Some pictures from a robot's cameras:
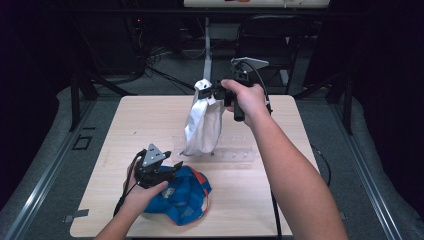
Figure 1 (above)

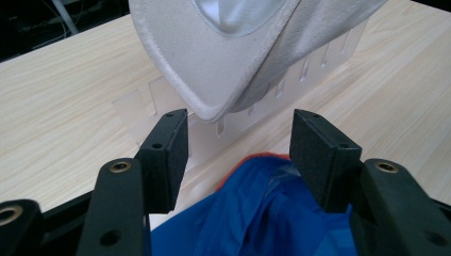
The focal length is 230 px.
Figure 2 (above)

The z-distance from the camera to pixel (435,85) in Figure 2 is 288 millimetres.
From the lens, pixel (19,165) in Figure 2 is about 242 millimetres away.
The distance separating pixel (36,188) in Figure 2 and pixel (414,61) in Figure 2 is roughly 483 millimetres.
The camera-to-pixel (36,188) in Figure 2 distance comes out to 226 millimetres.
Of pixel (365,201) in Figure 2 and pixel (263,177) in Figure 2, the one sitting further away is pixel (263,177) in Figure 2.
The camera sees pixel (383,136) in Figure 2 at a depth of 245 millimetres.
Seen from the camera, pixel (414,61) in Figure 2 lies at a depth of 319 millimetres.
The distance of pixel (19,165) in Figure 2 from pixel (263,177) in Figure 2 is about 254 millimetres.
